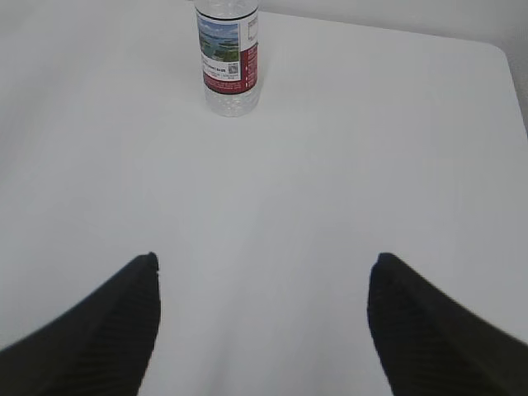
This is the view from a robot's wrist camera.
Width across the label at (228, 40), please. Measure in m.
It's about 0.058 m across.
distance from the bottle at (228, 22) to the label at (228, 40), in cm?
About 1.9 cm, straight-line.
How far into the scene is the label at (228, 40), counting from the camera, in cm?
Estimated at 40.2 cm.
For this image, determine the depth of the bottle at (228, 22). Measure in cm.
Depth: 38.7 cm.
